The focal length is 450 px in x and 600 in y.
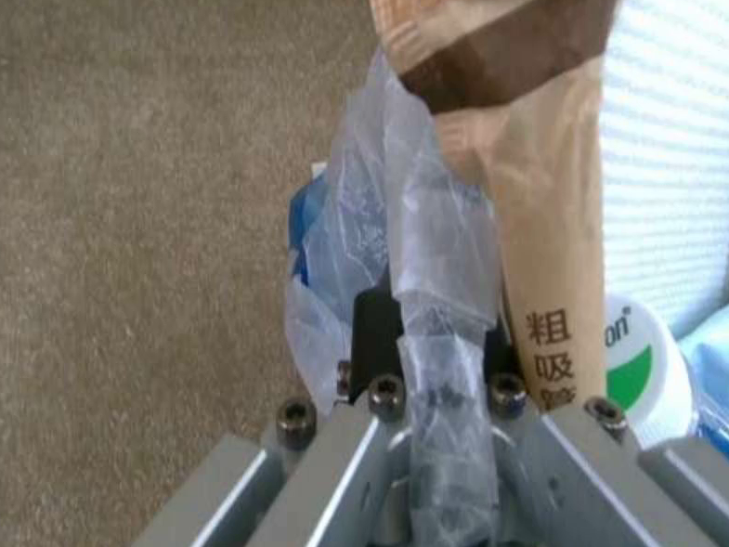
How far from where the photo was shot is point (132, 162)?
16.50 inches

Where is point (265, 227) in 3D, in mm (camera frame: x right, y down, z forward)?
(-93, -33, 432)

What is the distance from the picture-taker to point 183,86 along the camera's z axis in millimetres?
457

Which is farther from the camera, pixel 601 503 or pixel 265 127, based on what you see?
pixel 265 127

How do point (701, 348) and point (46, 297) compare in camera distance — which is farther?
point (46, 297)

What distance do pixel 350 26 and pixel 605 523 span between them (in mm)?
534

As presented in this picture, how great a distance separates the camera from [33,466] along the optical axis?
329 mm

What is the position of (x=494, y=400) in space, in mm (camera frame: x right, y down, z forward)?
(29, 21, 101)

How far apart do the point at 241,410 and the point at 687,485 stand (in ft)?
1.134

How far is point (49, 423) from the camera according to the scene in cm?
33.9

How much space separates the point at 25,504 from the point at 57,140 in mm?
232

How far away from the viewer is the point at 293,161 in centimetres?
46.2

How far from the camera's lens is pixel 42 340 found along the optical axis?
0.356 meters

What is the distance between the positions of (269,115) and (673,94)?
0.393m

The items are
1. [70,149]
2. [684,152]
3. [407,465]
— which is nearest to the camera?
[407,465]

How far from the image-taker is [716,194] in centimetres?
15.5

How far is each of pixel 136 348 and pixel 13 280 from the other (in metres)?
0.105

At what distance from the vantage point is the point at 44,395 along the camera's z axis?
1.130 ft

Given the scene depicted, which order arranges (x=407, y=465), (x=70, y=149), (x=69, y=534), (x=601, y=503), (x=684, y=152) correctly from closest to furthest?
(x=601, y=503), (x=407, y=465), (x=684, y=152), (x=69, y=534), (x=70, y=149)

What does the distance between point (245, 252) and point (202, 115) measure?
0.390 feet

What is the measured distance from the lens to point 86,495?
33.1cm

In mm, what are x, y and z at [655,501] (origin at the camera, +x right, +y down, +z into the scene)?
(45, 27, 68)

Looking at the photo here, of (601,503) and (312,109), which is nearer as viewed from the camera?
(601,503)
